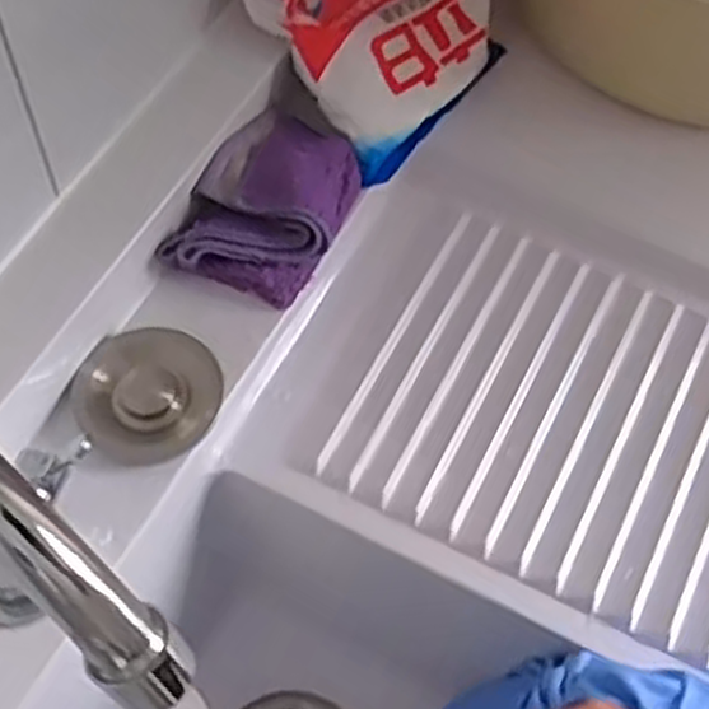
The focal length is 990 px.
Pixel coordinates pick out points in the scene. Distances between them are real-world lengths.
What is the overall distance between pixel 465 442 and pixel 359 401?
6.9cm

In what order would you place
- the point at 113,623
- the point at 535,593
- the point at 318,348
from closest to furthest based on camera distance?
the point at 113,623
the point at 535,593
the point at 318,348

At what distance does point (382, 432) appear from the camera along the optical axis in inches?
23.55

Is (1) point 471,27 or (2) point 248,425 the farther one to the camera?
(1) point 471,27

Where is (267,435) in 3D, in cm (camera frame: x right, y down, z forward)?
(-5.1, 4.8, 58.6)

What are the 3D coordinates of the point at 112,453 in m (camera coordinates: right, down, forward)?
(-0.133, 0.055, 0.545)

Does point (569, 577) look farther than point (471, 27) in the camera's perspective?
No

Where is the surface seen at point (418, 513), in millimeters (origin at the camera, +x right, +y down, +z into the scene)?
(36, 91, 566)

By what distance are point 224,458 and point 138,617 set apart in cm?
33.2

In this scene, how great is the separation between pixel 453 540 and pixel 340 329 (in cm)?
15.0

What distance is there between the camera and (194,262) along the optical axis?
588 millimetres

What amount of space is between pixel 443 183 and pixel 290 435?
20.4 centimetres

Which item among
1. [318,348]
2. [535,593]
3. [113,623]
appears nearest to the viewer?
[113,623]

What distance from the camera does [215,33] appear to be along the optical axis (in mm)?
636

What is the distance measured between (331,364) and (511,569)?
0.535ft

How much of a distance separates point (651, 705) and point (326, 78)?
0.404 metres

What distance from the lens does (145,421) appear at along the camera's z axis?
21.83 inches

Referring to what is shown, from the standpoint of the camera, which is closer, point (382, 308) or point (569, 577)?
point (569, 577)

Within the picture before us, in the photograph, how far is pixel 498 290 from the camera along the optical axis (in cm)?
64.7

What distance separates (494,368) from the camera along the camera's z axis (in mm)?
622

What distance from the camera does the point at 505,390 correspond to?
0.613m

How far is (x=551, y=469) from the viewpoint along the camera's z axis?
589 millimetres

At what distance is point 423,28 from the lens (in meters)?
0.659
